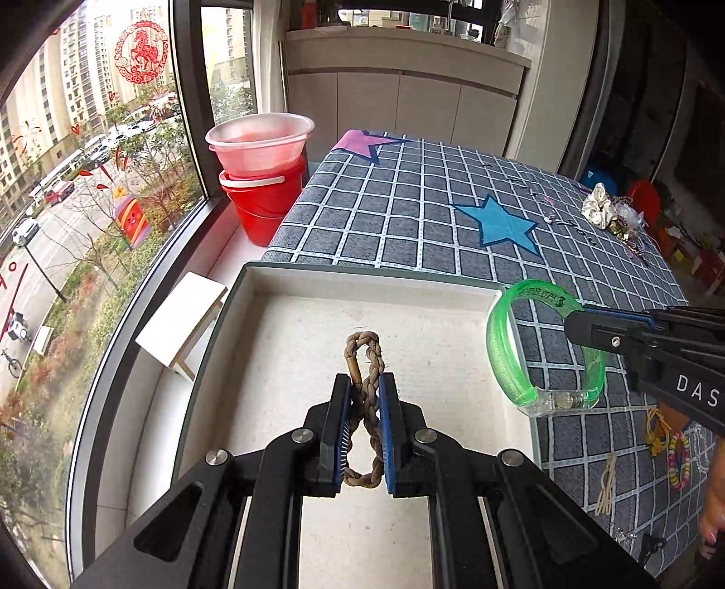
The camera is separated from the red bucket seen at (263, 181) by 82.5 centimeters.
The additional distance from the camera to pixel (161, 144), beyond pixel (268, 379), is 45.4 centimeters.
Looking through the camera, pixel (409, 398) is about 17.9 centimeters away.
From the viewpoint of this photo, the open box seen at (317, 330) is 20.8 centimeters away.
With pixel (563, 445) set to zero depth, pixel (511, 125) sits at 87.4 centimeters.
Looking at pixel (559, 377) and pixel (400, 428), what sits nearer the lens is pixel (400, 428).
From the open box seen at (317, 330) to pixel (563, 445) it is 21.6 centimeters.
